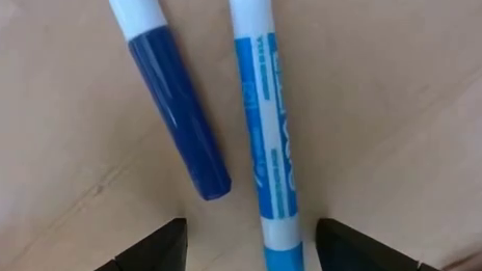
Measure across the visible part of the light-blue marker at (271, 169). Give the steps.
Actual size ≈ 1.0 cm
Edge pixels: (254, 172), (292, 166)
Apparent size = √((292 − 254)² + (172 − 166)²) = 38 px
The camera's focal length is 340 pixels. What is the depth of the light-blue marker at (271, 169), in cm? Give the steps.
Distance = focal length × actual size ÷ apparent size = 340 × 1.0 ÷ 38 = 8.9 cm
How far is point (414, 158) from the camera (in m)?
0.098
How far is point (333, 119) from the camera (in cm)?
9.5
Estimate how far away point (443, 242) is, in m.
0.108
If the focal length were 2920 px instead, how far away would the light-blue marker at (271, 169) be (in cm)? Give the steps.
Distance = focal length × actual size ÷ apparent size = 2920 × 1.0 ÷ 38 = 76.8 cm
